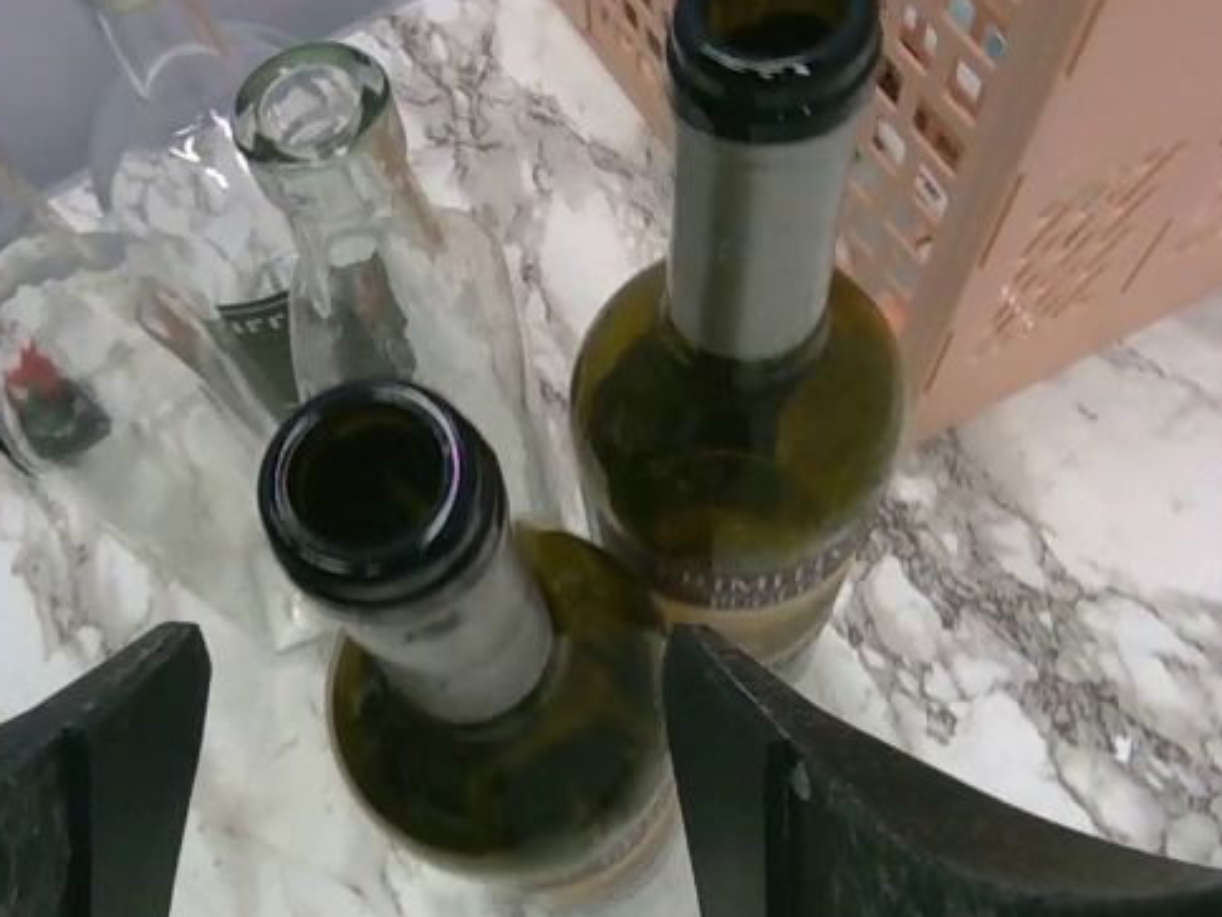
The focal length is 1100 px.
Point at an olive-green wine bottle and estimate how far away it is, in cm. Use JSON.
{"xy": [491, 695], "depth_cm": 17.2}
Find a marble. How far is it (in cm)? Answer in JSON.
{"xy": [1190, 620], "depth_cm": 38.0}
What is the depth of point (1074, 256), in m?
0.336
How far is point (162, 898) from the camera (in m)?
0.128
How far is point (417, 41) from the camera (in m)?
0.540
